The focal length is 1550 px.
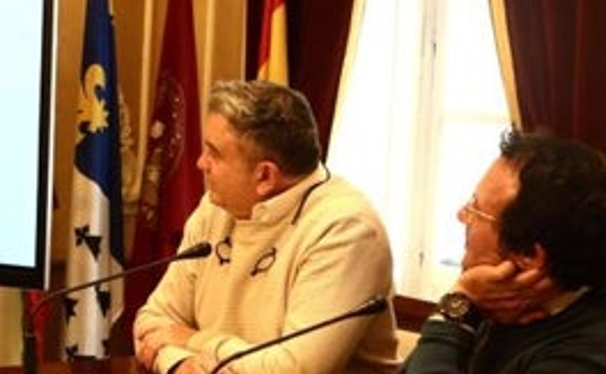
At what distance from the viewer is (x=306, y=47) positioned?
155 inches

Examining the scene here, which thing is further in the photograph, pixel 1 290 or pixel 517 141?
pixel 1 290

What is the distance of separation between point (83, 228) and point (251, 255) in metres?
1.15

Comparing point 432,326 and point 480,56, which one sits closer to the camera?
point 432,326

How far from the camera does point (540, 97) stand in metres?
3.23

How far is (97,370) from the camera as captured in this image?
277 cm

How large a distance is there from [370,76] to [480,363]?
190 centimetres

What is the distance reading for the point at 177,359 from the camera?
2.70m

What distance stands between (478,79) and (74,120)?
1105mm

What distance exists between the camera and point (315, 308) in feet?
8.97

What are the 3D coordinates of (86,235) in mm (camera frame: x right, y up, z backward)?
(-560, -125, -3975)

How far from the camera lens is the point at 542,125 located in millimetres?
3213

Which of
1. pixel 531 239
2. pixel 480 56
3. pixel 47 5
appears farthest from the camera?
pixel 480 56

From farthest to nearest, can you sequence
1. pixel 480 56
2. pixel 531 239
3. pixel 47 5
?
1. pixel 480 56
2. pixel 47 5
3. pixel 531 239

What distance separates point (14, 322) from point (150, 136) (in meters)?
0.65

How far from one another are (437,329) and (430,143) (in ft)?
5.71

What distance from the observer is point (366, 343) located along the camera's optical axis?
9.35 ft

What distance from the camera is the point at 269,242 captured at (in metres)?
2.91

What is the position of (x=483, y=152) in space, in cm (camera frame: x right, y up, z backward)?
(44, 8, -379)

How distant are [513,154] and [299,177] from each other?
0.85 meters

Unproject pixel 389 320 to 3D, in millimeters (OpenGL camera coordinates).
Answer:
(158, -246, -2871)

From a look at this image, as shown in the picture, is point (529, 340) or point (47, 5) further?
point (47, 5)

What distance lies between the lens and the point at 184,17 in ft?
13.8
